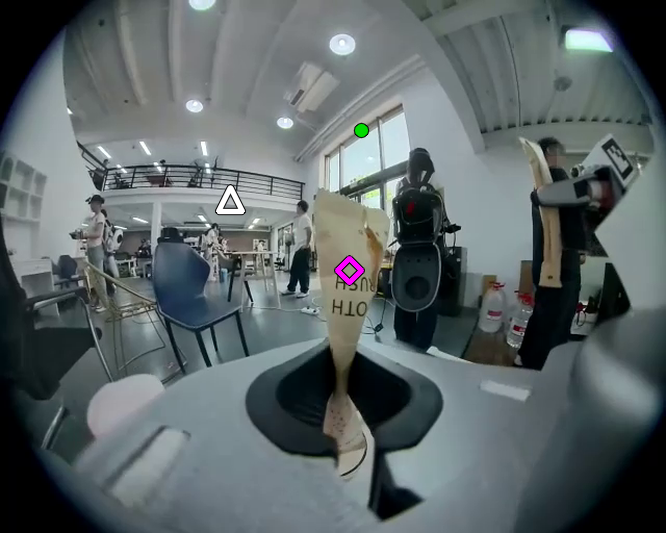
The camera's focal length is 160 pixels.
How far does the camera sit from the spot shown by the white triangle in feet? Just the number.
14.8

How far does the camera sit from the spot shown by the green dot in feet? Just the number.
12.9

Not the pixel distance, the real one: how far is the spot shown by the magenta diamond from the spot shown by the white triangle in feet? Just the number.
19.8

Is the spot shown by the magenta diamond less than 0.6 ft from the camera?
yep

